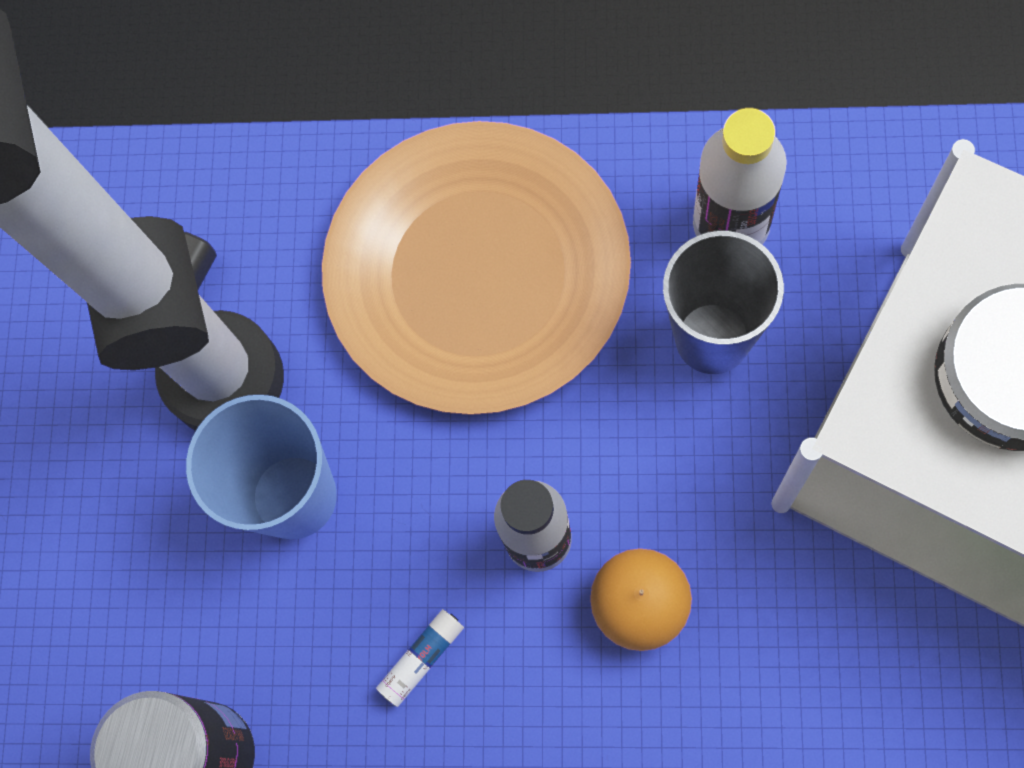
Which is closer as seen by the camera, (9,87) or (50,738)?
(9,87)

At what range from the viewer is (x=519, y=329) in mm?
986

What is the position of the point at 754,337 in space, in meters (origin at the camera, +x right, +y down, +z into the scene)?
(0.145, -0.028, 0.874)

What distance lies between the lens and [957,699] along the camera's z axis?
0.906 metres

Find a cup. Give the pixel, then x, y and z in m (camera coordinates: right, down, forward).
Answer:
(720, 298), at (0.138, -0.057, 0.969)

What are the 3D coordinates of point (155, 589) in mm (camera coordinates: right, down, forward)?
(-234, 135, 961)

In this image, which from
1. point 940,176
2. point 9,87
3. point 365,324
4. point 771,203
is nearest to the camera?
point 9,87

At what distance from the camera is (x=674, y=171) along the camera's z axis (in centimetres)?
101.2

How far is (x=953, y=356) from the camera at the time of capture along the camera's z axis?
0.763m

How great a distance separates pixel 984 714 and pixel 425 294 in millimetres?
449

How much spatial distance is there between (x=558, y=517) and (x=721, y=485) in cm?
14.3

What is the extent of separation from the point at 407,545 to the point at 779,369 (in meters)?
0.271

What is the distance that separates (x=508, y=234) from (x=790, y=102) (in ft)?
2.774

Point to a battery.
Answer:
(420, 657)

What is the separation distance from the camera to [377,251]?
100.3 centimetres

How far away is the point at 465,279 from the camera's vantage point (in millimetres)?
998

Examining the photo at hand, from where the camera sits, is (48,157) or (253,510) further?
(253,510)

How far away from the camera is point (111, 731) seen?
81.7 cm

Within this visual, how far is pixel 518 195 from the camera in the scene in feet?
3.314
